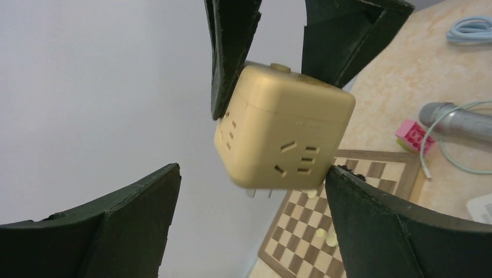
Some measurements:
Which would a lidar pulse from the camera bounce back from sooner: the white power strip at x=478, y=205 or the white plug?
the white plug
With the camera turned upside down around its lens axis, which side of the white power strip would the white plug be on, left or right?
right
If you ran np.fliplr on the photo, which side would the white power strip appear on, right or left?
left
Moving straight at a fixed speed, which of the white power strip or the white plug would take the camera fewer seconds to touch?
the white plug
